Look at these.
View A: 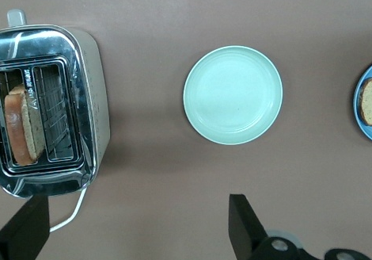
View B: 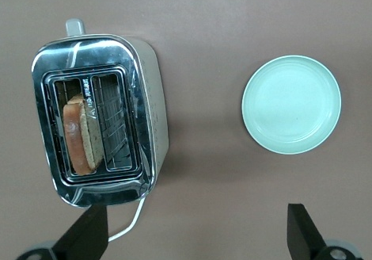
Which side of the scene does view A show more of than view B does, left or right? Right
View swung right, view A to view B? No
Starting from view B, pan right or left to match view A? Right
